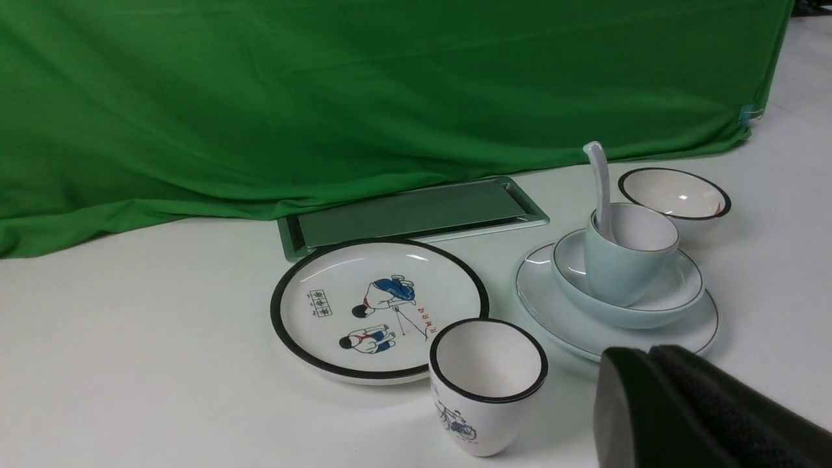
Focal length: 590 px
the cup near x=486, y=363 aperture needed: 2.8 inches
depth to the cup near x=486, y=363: 16.7 inches
